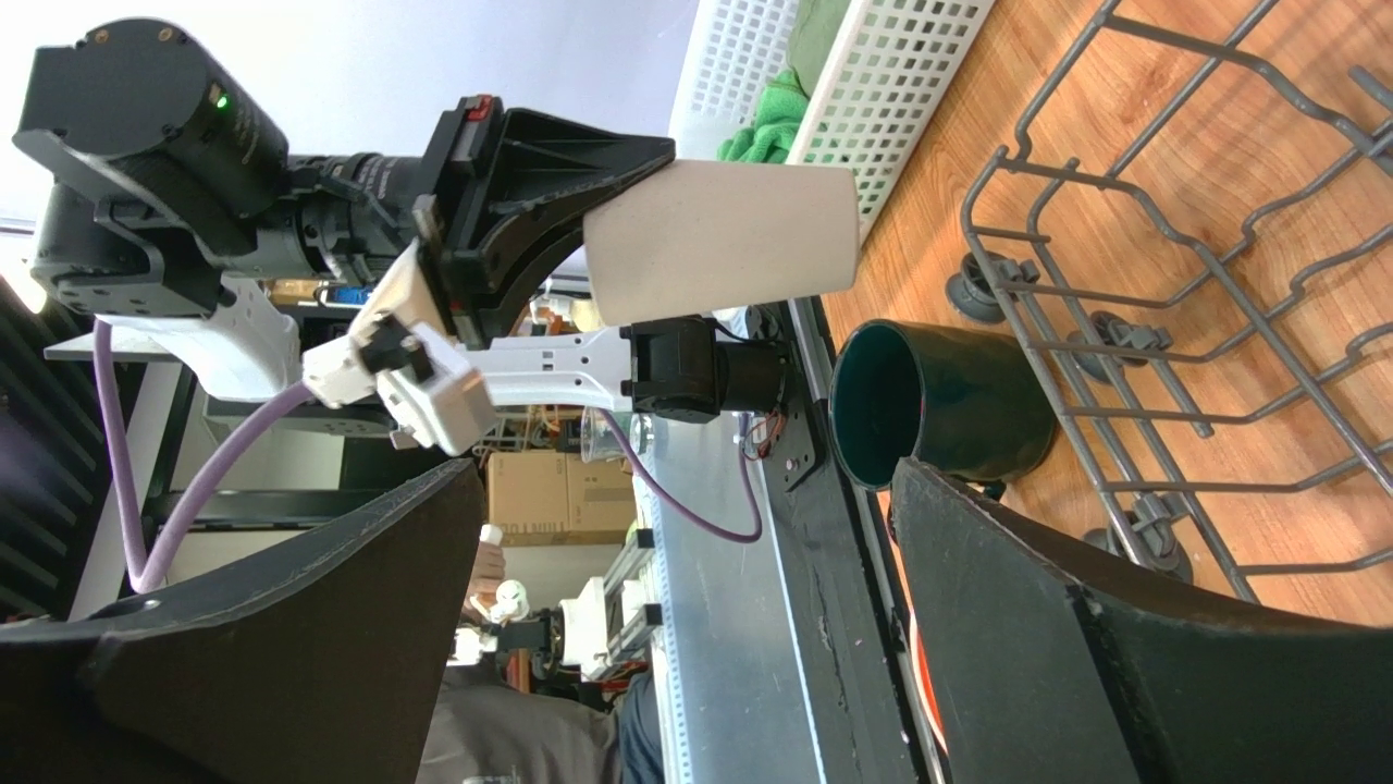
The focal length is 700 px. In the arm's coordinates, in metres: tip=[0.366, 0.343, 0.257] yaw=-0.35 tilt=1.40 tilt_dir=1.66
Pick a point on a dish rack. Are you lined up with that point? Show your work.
Dish rack: pixel (1003, 286)
Spot straight below the gripper: (1360, 494)
Gap right in the image: about -0.054 m
Gap up in the image: about 0.081 m
Image right, in the arm's axes = (cos(yaw), sin(yaw)) = (cos(-0.35), sin(-0.35)) = (0.939, -0.343)
Image up, in the arm's axes = (-sin(yaw), cos(yaw)) = (0.343, 0.939)
Move = gap right * image right + gap up * image up = -0.054 * (0.939, -0.343) + 0.081 * (0.343, 0.939) = (-0.023, 0.095) m
Goal = tip + move = (0.366, 0.343) + (-0.023, 0.095) = (0.343, 0.438) m
Length of the move = sqrt((-0.023)^2 + 0.095^2) = 0.098 m
Lined up (within 0.02 m)? 0.098 >= 0.02, so no
